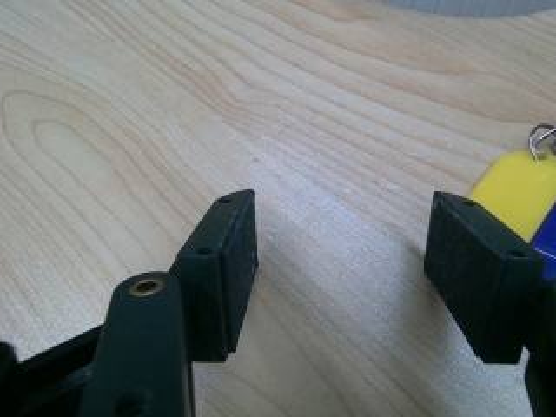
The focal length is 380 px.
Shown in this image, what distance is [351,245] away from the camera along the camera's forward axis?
110 millimetres

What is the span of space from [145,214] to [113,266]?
1.8 cm

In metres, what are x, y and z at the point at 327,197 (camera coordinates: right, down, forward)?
(0.016, -0.004, 0.118)

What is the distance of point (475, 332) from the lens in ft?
0.234

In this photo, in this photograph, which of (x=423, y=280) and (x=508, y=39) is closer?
(x=423, y=280)

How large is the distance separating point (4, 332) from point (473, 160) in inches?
5.79

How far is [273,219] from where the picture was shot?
0.116m

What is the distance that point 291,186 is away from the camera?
0.398 feet

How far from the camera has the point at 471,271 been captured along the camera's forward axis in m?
0.072

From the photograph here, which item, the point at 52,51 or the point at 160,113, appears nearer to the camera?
the point at 160,113

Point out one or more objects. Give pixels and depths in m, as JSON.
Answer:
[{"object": "yellow tag", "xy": [518, 186], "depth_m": 0.108}]

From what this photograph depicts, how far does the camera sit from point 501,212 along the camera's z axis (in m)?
0.104

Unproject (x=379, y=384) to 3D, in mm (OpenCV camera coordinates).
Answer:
(25, 44, 91)

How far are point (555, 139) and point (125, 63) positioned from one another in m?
0.164

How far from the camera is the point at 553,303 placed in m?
0.058

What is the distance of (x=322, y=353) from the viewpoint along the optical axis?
3.78 inches

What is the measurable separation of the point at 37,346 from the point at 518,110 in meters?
0.170
